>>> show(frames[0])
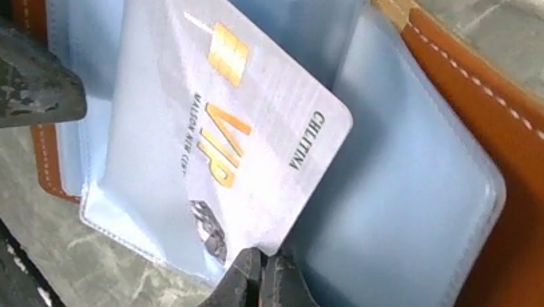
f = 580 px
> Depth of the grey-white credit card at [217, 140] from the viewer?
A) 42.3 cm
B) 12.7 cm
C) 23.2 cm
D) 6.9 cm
B
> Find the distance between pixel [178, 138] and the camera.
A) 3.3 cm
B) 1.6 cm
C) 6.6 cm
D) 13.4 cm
D
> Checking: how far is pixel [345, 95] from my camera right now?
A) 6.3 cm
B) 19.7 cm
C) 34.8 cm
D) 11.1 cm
D
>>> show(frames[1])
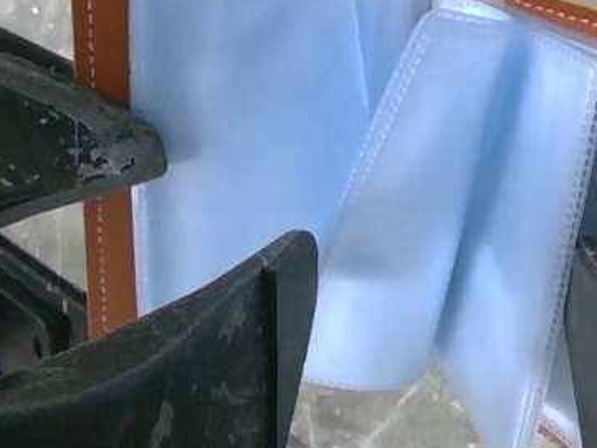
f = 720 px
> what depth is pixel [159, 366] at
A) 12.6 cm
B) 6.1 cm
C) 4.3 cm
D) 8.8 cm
D
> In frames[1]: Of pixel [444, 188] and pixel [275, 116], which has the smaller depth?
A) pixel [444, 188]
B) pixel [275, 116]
A
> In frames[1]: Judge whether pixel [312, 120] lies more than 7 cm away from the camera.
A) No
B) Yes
B
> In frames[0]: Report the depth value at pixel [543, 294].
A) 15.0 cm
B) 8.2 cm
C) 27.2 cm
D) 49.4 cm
B
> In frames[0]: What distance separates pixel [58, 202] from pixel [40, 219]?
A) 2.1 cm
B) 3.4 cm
A
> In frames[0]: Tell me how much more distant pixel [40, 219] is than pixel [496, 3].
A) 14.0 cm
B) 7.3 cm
A
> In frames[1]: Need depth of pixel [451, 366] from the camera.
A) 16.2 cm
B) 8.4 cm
A
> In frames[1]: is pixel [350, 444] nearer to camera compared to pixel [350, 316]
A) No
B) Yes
A
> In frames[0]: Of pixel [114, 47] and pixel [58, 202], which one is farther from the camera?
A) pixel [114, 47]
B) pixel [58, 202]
B
